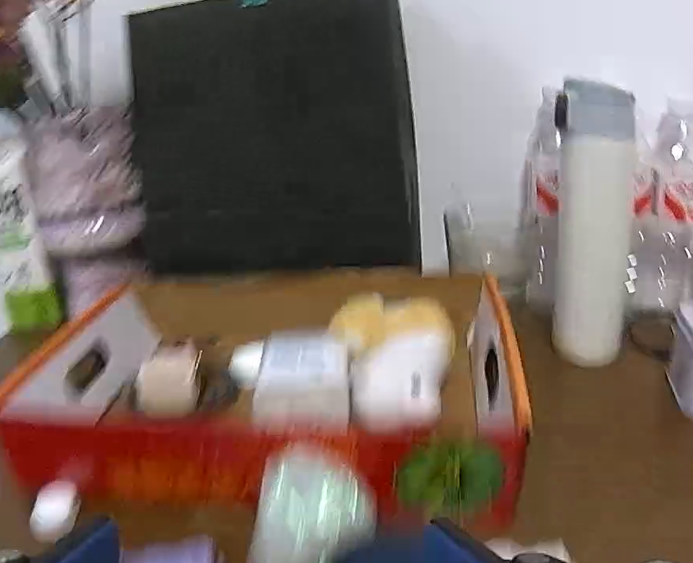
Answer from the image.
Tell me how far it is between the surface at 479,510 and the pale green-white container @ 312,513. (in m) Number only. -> 0.10
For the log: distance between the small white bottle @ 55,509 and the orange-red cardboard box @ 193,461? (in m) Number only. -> 0.10
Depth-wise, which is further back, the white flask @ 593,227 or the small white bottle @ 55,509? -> white flask
